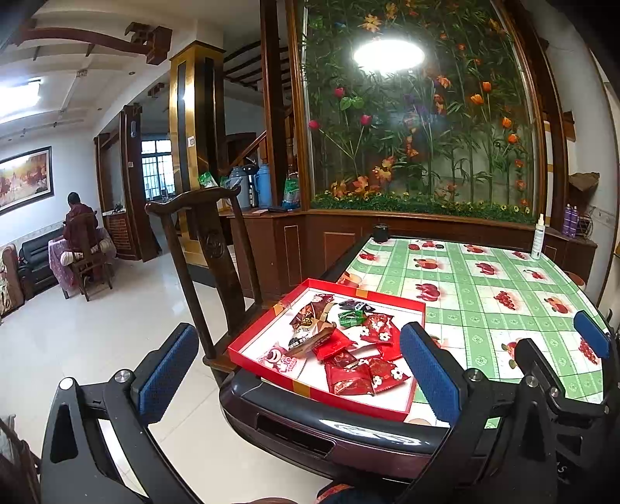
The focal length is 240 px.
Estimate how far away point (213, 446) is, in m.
0.74
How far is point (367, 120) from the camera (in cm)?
139.2
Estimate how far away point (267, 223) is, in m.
1.72
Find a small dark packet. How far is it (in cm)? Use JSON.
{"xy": [345, 305], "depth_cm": 44.8}
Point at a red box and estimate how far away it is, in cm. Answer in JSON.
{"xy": [353, 403], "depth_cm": 23.2}
